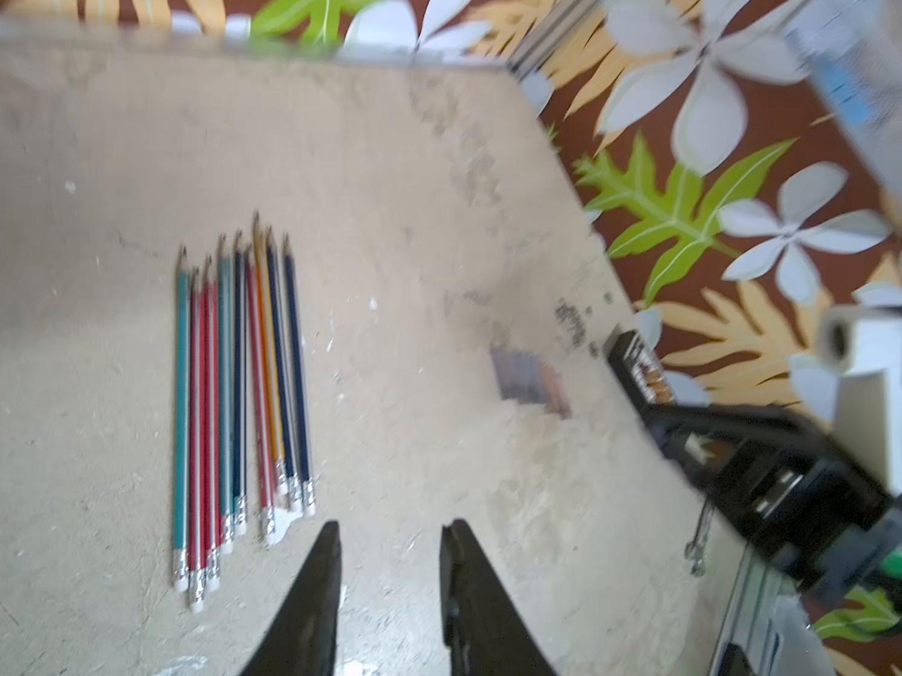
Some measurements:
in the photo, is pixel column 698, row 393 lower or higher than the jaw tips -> Higher
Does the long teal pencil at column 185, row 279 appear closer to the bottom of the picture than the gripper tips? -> No
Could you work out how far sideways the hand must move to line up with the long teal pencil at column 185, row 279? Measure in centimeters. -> Left 14 centimeters
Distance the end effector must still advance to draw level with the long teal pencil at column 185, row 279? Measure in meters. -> 0.18 meters
